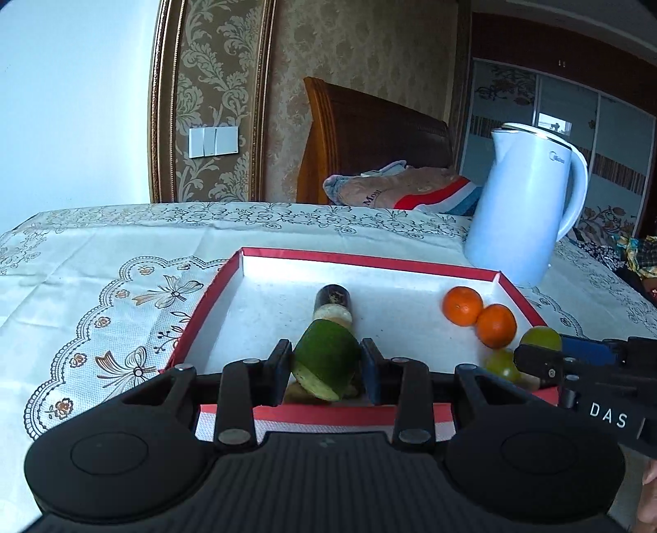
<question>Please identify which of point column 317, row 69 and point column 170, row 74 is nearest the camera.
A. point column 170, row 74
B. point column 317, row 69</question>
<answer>A</answer>
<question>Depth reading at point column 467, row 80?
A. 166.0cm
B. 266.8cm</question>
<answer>B</answer>
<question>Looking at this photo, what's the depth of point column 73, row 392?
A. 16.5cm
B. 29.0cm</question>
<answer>A</answer>
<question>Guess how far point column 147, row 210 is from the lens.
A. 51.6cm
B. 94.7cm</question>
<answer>A</answer>
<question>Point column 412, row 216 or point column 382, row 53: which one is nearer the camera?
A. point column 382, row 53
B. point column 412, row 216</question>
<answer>B</answer>
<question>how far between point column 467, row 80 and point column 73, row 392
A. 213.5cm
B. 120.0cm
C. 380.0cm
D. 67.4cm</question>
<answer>C</answer>
